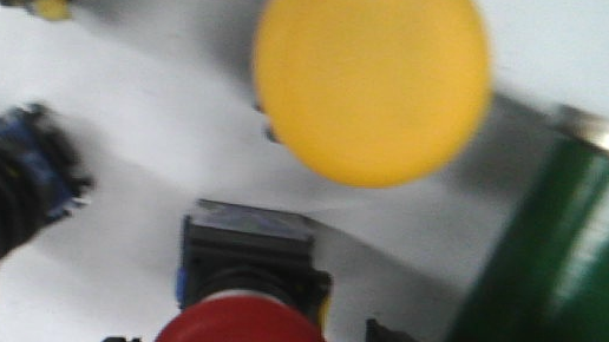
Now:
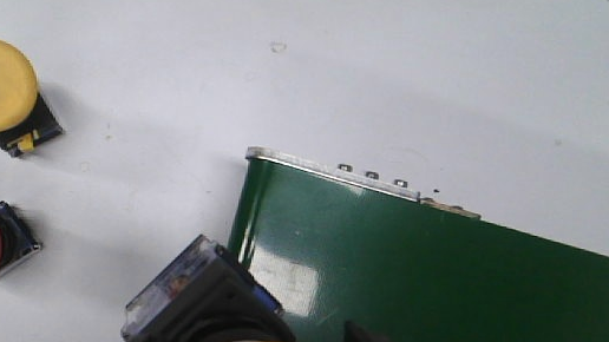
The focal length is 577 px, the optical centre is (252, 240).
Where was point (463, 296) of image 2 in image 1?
out of view
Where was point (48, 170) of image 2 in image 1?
[107, 42]
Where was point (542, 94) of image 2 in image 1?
out of view
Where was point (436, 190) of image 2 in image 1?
out of view
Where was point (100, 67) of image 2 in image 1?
out of view
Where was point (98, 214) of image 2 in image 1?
[193, 138]
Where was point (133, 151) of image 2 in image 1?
hidden
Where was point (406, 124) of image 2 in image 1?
out of view
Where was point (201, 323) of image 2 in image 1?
moved
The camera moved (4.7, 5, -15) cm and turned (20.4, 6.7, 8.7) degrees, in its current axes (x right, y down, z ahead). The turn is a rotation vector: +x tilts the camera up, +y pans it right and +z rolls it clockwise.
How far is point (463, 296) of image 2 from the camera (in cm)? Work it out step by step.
Same point in image 1: out of view, so can't triangulate
Depth ≈ 27.5 cm
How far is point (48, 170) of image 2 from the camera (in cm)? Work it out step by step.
Same point in image 1: (107, 42)
Lens distortion: small
With the camera's turn undone = (107, 42) rotated by (-20.4, -6.7, -8.7) degrees = (29, 280)
Shift in y = 280 − 170 = 110 px
Pixels from centre = 280 − 240 = 40 px
Depth = (focal length × move down − pixels from centre × move ahead) / shift = (577 × 5 − 40 × (-15)) / 110 = (2885 − (-600)) / 110 = 3485 / 110 = 31.7 cm
